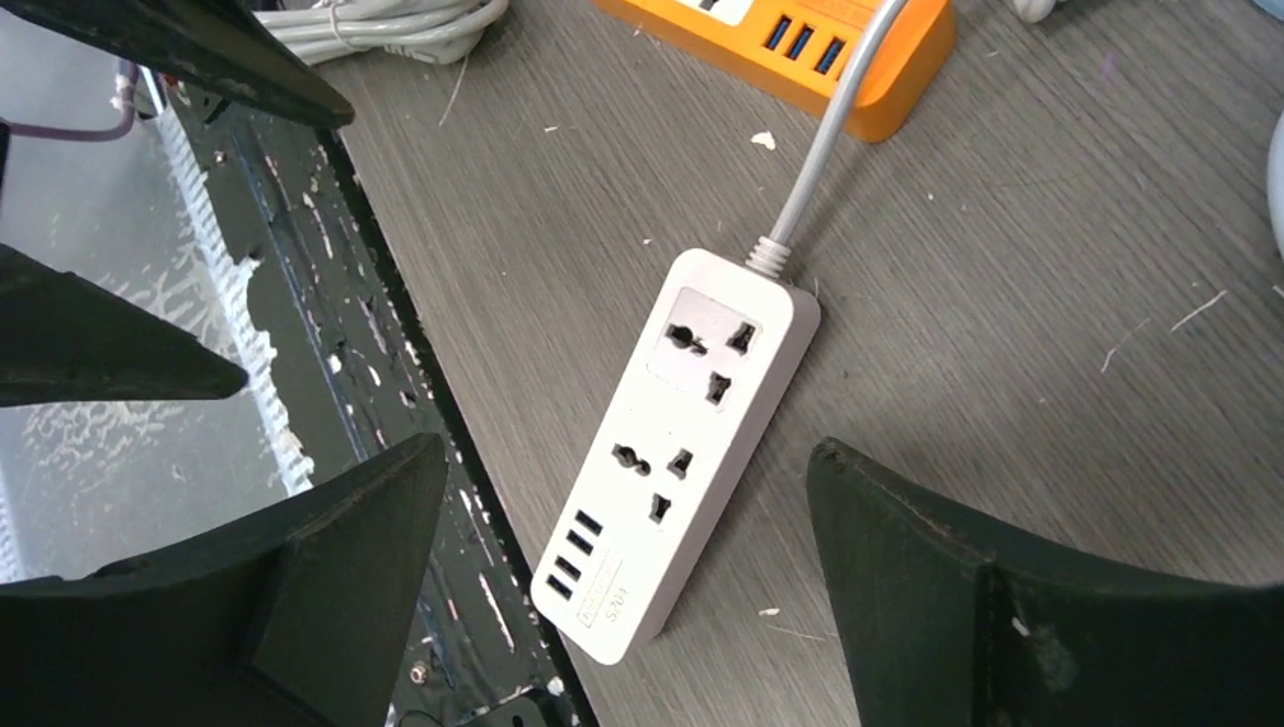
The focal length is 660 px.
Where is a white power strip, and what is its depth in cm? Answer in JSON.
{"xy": [733, 324], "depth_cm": 22.1}
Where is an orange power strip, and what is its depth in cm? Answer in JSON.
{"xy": [782, 41], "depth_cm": 22.6}
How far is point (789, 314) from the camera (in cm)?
21.1
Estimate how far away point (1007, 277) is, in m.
0.218
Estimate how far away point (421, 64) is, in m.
0.352
